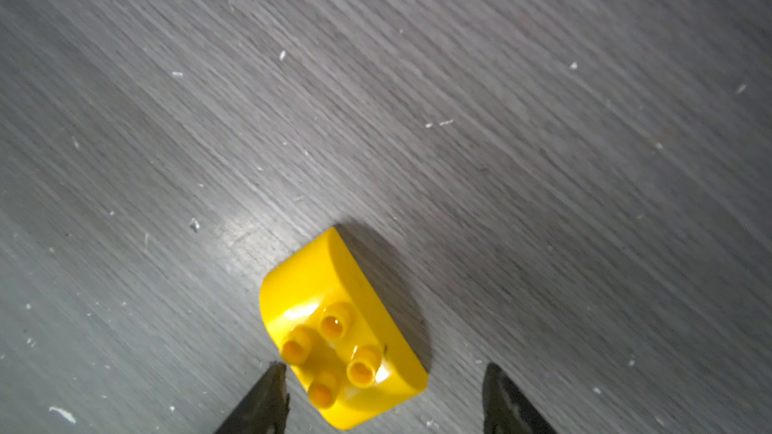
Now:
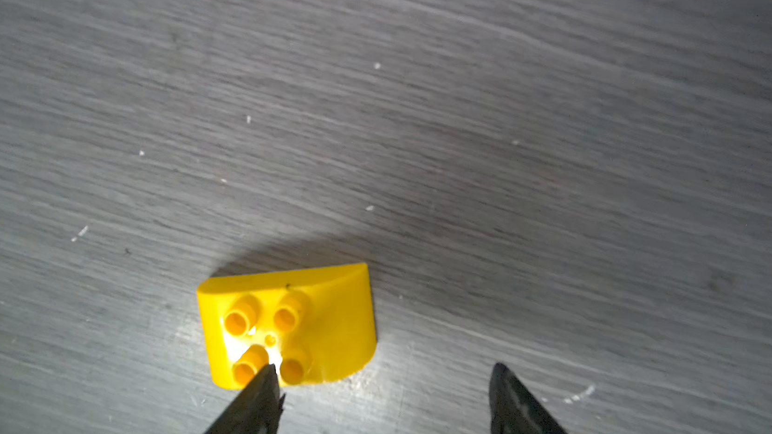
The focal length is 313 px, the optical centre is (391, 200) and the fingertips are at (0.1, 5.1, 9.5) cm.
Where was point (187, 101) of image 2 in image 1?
[674, 30]
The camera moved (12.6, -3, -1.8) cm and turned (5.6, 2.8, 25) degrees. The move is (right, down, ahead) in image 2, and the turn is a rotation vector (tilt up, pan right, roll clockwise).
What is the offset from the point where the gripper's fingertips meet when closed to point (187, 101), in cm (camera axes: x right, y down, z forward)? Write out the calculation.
Same point in image 1: (674, 30)
Lens distortion: small
Corrected for the turn = (674, 30) rotated by (-5.6, -2.8, -25) degrees = (551, -17)
Disparity in x = 551 - 187 = 364 px
Pixels from centre = 551 - 391 = 160 px
Depth = (focal length · move right - pixels from centre · move ahead) / disparity = (313 · 12.6 - 160 · (-1.8)) / 364 = (3943.8 - (-288)) / 364 = 4231.8 / 364 = 11.6 cm
Right of the camera ≈ -7.6 cm
Down from the camera ≈ -3.4 cm
Offset = (right, down, depth) - fingertips = (-7.6, -3.4, 11.6) - (0.1, 5.1, 9.5) = (-7.7, -8.5, 2.1) cm
Would closing now pinch that exact spot? no
